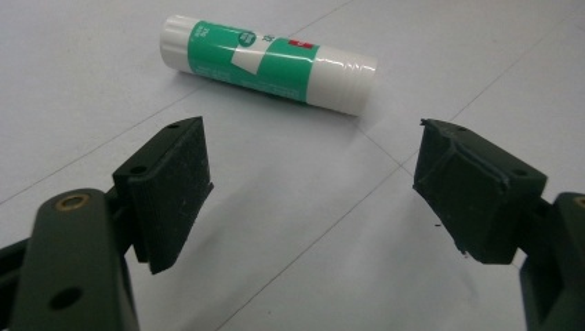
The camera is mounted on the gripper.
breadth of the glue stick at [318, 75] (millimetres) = 23
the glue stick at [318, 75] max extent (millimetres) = 96
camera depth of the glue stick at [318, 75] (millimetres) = 125
